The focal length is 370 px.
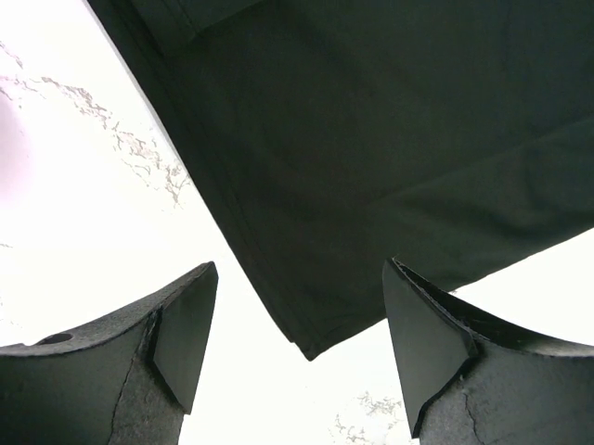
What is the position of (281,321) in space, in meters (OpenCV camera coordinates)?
(-0.015, 0.070, 0.261)

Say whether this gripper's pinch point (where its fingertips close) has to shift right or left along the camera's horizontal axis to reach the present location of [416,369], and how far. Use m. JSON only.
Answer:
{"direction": "right", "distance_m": 0.035}

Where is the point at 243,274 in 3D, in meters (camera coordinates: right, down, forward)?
(-0.039, 0.034, 0.244)

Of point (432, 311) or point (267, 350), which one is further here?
point (267, 350)

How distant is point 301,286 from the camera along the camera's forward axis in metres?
0.25

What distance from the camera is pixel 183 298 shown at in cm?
10.8

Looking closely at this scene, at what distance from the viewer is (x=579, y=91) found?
234 millimetres

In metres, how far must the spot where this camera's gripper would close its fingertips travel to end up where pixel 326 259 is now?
0.10

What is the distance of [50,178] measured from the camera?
7.82 inches

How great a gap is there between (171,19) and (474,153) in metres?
0.20

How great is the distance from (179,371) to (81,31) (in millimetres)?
170

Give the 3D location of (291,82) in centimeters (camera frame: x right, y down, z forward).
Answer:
(-0.6, -7.8, 20.2)

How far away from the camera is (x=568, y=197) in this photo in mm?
266

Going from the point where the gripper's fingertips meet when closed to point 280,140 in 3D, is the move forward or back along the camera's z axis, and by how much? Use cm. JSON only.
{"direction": "forward", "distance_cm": 6.4}

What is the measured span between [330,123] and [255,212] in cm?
7.1

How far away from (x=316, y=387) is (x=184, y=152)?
212mm

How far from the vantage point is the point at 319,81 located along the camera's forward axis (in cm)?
20.4

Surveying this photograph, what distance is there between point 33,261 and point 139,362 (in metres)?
0.18

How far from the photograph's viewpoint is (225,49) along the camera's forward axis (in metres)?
0.19

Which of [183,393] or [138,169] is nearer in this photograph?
[183,393]

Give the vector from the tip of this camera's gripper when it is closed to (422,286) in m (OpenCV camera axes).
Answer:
(0.039, 0.001, -0.036)

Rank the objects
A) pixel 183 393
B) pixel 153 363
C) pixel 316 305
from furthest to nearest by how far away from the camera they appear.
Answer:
pixel 316 305
pixel 183 393
pixel 153 363

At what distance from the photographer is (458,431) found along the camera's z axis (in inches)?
3.08

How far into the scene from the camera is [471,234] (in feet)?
0.86

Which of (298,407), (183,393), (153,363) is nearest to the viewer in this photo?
(153,363)

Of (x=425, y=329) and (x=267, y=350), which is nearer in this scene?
(x=425, y=329)

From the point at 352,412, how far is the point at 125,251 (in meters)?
0.23
